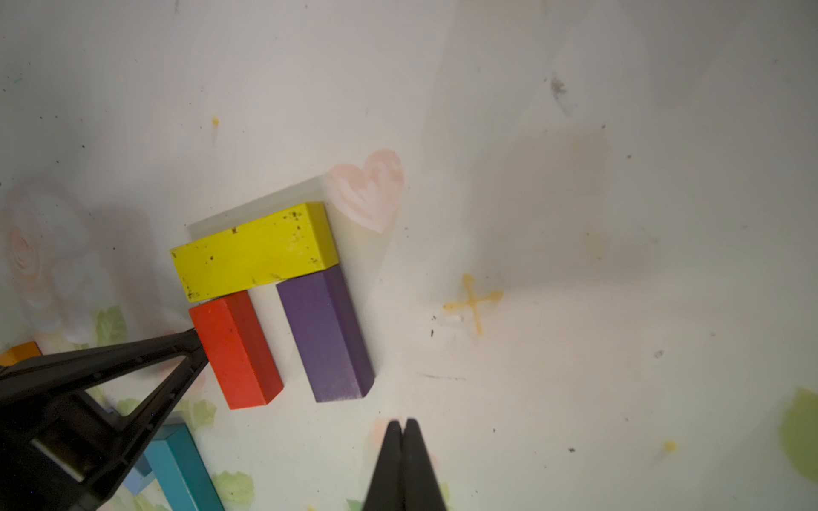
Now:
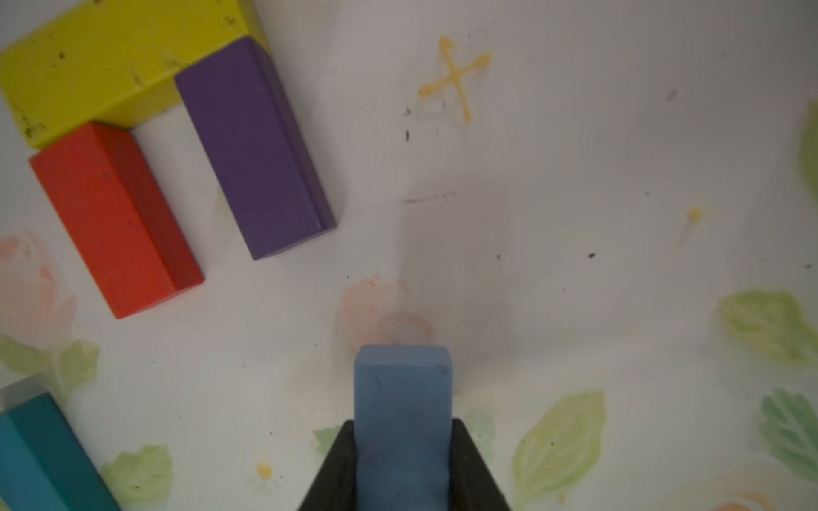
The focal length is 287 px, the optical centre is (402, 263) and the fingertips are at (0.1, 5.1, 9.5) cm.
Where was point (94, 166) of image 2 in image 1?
[225, 323]
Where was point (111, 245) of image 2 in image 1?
[231, 369]
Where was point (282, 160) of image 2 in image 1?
[340, 348]
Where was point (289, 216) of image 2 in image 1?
[340, 378]
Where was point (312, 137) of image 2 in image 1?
[363, 318]
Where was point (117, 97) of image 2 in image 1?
[241, 287]
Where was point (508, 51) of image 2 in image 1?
[517, 293]
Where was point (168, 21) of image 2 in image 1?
[275, 253]
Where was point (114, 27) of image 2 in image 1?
[243, 249]
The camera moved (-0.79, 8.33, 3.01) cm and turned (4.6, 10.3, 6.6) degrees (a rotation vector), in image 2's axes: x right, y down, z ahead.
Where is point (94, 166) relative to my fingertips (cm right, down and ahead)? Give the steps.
Same point in image 1: (225, 323)
Lens distortion: small
Corrected for the turn = (225, 323) rotated by (-4.6, -10.3, -6.6) degrees = (149, 385)
Shift in y = 385 - 166 = 219 px
Pixels from centre = 385 - 263 = 122 px
Depth = (focal length * move down - pixels from centre * move ahead) / shift = (287 * 8.33 - 122 * 3.01) / 219 = (2390.71 - 367.22) / 219 = 2023.49 / 219 = 9.2 cm
Right of the camera ~ -9.9 cm
Down from the camera ~ -2.9 cm
Offset = (right, down, depth) - fingertips = (-9.9, -2.9, 9.2) - (0.1, 5.1, 9.5) = (-10.0, -8.0, -0.3) cm
Between the fingers? no
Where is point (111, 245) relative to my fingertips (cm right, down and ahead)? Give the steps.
Same point in image 1: (231, 369)
Lens distortion: small
Corrected for the turn = (231, 369) rotated by (-4.6, -10.3, -6.6) degrees = (161, 439)
Shift in y = 439 - 245 = 194 px
Pixels from centre = 439 - 263 = 176 px
Depth = (focal length * move down - pixels from centre * move ahead) / shift = (287 * 8.33 - 176 * 3.01) / 194 = (2390.71 - 529.76) / 194 = 1860.95 / 194 = 9.6 cm
Right of the camera = (x - centre x) * depth / focal length = (111 - 402) * 9.6 / 287 = -9.7 cm
Down from the camera = (y - centre y) * depth / focal length = (245 - 263) * 9.6 / 287 = -0.6 cm
Offset = (right, down, depth) - fingertips = (-9.7, -0.6, 9.6) - (0.1, 5.1, 9.5) = (-9.8, -5.7, 0.1) cm
Between the fingers? no
